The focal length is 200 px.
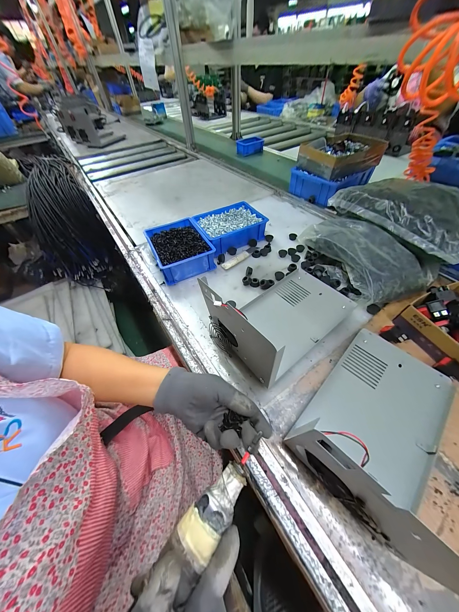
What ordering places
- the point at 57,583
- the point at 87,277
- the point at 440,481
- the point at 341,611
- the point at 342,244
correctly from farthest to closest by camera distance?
the point at 87,277
the point at 342,244
the point at 440,481
the point at 341,611
the point at 57,583

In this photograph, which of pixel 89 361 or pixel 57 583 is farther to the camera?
pixel 89 361

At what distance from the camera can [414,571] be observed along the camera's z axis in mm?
227

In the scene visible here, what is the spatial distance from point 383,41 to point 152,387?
0.845 m

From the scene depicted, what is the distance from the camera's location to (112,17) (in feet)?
4.108

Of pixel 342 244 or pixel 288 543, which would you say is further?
pixel 342 244

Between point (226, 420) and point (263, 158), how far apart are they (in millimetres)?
1261

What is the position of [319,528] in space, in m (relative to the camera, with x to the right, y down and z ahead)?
(0.112, 0.276, 0.249)

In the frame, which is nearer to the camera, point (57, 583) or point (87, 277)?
point (57, 583)

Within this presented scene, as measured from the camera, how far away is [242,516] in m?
0.728

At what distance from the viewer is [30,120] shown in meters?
1.505

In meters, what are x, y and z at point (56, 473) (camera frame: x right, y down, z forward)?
(-0.148, 0.143, 0.171)

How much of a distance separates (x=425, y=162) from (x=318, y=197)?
399 millimetres

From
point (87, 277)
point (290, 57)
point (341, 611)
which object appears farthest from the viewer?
point (87, 277)

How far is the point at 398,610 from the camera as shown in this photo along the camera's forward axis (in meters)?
0.210

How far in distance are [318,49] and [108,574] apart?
42.38 inches

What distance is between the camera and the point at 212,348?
0.409 m

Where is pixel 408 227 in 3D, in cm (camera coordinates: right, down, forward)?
(39.6, -17.5, 44.5)

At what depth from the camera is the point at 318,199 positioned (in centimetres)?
74.3

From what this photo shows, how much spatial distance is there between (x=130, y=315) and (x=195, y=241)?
43.77 inches

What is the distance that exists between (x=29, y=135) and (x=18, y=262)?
1.133m

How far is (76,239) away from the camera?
930mm

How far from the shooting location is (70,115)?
1.126 m
